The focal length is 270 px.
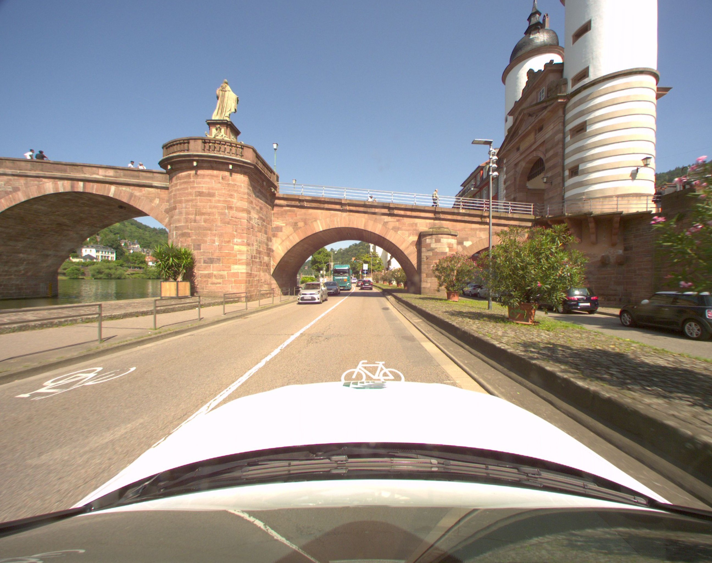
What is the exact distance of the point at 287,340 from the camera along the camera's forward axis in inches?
265

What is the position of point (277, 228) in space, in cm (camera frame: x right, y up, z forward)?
(-666, 402, 2118)

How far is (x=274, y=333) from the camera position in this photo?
305 inches

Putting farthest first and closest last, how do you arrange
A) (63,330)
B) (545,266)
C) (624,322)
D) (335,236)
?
(335,236)
(624,322)
(63,330)
(545,266)

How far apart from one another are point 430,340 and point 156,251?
14.8 metres

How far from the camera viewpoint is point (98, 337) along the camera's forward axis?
6686 mm

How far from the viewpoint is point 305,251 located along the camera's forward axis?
82.9 ft

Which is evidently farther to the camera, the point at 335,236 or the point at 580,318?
the point at 335,236

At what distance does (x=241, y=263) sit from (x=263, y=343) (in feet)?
38.3

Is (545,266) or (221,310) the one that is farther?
(221,310)

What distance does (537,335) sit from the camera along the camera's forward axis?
18.3ft

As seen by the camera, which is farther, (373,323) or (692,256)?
(373,323)

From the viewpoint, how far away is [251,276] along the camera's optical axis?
58.3ft

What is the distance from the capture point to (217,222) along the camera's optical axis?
16.1m

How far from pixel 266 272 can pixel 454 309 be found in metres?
14.6

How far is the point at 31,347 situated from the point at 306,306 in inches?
447

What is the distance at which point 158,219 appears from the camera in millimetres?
21285

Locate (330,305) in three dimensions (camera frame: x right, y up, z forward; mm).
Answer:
(-1915, -1564, 16915)

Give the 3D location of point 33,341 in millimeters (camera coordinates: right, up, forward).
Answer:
(-7320, -1361, 5946)

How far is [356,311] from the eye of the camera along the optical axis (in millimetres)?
13195

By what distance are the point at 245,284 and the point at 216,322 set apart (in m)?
7.38

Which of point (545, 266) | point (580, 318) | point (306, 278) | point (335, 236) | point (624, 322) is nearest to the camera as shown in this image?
point (545, 266)

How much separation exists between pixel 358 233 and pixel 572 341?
1933cm
